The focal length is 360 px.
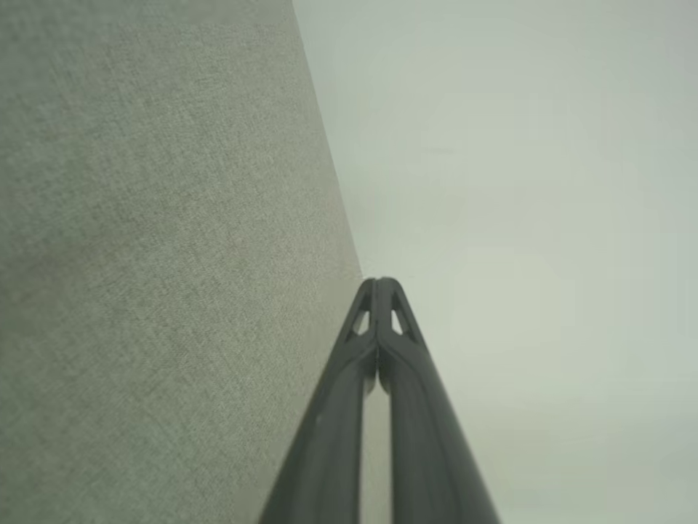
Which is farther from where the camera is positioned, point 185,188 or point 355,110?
point 355,110

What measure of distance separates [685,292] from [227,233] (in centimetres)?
69.8

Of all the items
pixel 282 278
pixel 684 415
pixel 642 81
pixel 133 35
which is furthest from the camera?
pixel 684 415

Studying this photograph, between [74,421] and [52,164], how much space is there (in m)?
0.08

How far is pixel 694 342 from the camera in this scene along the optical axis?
565 mm

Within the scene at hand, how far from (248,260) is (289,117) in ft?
0.39

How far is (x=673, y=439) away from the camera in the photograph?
70.0cm

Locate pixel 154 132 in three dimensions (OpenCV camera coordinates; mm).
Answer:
(-80, -53, 145)

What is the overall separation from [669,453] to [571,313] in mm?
475

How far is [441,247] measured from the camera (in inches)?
24.02

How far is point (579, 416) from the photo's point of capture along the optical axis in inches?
27.55

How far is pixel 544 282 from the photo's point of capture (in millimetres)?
587

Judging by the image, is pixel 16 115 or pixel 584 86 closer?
pixel 16 115

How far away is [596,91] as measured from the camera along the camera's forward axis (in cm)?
42.2

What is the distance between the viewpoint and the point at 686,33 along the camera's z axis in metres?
0.35

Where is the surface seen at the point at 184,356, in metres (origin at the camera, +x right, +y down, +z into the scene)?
(-0.072, 0.041, 0.158)

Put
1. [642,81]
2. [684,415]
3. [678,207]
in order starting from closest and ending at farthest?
[642,81], [678,207], [684,415]

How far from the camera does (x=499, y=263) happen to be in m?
0.59

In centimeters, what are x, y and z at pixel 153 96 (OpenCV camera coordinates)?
(-8.1, -6.8, 14.4)

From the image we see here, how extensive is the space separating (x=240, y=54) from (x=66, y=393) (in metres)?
0.18

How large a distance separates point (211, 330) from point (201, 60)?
0.13 metres

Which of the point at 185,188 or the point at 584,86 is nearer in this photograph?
the point at 185,188

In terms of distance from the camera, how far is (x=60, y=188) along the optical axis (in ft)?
0.37
